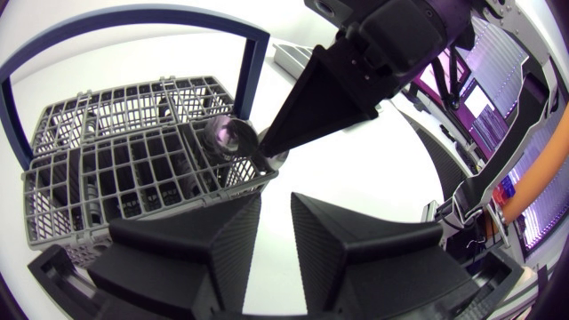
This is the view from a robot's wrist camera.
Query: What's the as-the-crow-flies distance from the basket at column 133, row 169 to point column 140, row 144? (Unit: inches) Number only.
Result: 1.0
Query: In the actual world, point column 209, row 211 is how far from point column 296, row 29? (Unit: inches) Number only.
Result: 43.6
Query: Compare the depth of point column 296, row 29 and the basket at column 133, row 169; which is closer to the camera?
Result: basket at column 133, row 169
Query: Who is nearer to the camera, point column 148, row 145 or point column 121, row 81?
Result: point column 148, row 145
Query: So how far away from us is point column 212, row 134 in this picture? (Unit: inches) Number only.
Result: 5.7
